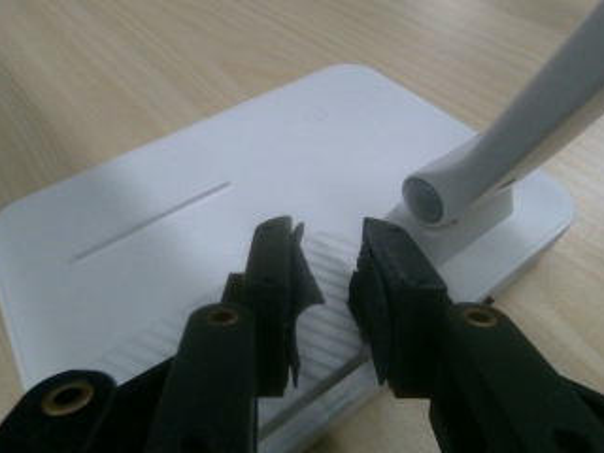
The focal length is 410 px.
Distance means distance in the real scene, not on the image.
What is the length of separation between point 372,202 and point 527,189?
0.052m

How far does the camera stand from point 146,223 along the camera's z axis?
13.6 centimetres

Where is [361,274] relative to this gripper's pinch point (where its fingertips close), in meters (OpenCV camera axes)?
(0.008, 0.004, -0.021)

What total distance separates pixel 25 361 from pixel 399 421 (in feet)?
0.336

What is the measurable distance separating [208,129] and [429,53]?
0.137m

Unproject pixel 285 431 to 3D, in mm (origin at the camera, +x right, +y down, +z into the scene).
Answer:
(-4, 49, 98)

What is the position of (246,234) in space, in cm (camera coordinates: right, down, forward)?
(-1.8, 0.3, 13.3)

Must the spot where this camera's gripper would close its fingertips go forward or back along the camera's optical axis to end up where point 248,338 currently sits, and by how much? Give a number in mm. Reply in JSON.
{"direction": "back", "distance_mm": 49}

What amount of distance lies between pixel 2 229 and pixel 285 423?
0.368ft

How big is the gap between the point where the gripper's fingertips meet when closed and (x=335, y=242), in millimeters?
14

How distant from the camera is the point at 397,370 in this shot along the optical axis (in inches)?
2.93

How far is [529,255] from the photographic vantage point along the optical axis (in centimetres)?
12.6

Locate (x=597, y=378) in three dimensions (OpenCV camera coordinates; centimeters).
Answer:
(8.7, 4.5, 12.2)

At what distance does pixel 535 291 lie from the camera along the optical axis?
5.49 inches

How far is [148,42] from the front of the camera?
0.759 ft

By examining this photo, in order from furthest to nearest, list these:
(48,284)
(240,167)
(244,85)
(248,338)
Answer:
1. (244,85)
2. (240,167)
3. (48,284)
4. (248,338)

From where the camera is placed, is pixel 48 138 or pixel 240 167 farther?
pixel 48 138

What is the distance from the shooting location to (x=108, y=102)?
198 millimetres

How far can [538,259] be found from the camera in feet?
0.483

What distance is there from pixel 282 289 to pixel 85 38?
0.234 meters

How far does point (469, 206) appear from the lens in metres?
0.100

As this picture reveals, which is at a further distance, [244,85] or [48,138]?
[244,85]

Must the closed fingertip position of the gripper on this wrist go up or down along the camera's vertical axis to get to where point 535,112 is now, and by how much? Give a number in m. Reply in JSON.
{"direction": "up", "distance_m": 0.026}

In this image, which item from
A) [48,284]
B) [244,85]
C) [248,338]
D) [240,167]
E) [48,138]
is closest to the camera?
[248,338]

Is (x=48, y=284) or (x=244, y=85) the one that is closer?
(x=48, y=284)

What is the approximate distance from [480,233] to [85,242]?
0.124 meters

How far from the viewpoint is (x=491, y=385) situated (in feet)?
0.178
